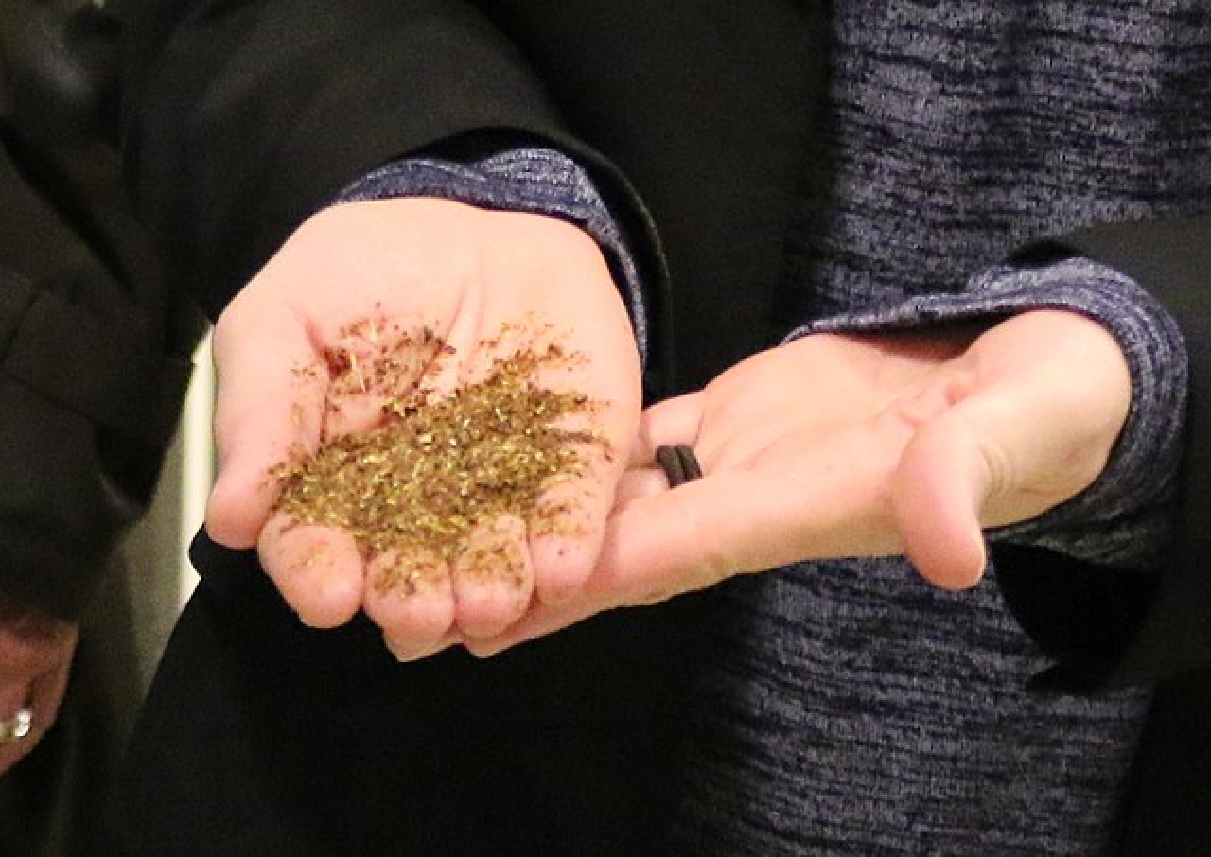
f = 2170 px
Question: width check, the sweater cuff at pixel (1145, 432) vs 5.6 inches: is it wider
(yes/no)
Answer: no

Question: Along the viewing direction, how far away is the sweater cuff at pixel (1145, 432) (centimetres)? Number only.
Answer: 52.9

